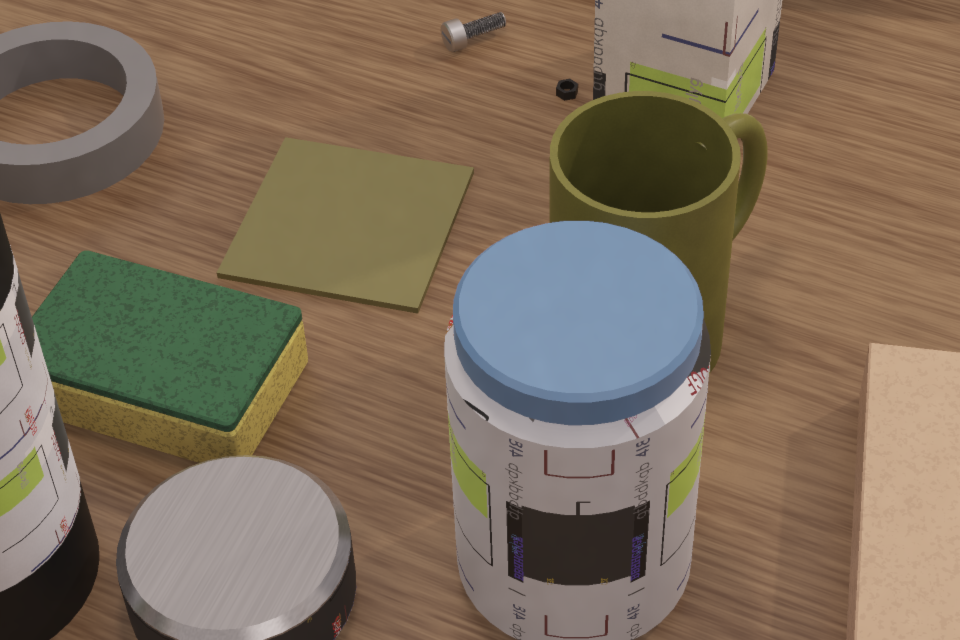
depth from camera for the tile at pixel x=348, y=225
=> 824 mm.
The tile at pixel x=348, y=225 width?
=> 92 mm.
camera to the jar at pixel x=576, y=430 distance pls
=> 581 mm.
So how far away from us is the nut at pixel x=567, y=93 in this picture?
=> 880 mm.
